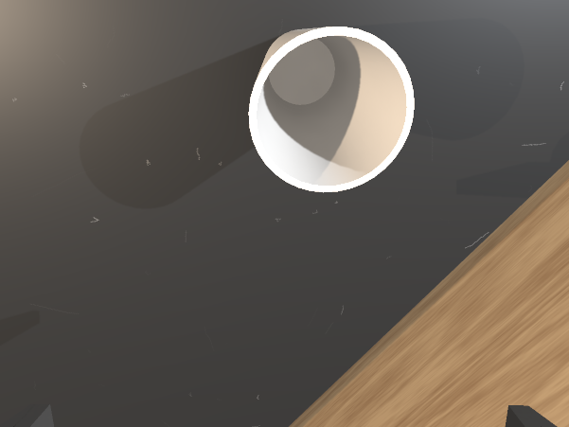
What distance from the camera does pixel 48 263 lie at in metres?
0.305

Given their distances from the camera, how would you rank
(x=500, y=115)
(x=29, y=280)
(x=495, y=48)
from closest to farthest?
(x=495, y=48) < (x=500, y=115) < (x=29, y=280)

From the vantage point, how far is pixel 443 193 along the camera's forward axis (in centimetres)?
30.6

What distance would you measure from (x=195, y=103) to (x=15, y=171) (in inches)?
4.80

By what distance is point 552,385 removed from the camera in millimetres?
542

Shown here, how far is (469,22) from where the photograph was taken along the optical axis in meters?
0.253

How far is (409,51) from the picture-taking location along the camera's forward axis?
25.8 cm

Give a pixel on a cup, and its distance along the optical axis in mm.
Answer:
(330,108), 244 mm

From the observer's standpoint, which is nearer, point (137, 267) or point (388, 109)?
point (388, 109)

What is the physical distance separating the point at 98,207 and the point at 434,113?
22.9cm

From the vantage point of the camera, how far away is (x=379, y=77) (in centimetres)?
18.8

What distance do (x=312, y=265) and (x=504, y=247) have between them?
0.518 m

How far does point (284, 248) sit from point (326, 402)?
0.678m

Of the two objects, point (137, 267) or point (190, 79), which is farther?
point (137, 267)

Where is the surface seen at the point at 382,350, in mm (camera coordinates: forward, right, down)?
(825, 188, 262)

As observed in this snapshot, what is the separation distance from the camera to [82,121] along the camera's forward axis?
0.261 m

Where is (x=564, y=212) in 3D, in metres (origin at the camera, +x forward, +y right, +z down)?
(0.653, 0.427, -0.001)

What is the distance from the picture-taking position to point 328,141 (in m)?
0.216
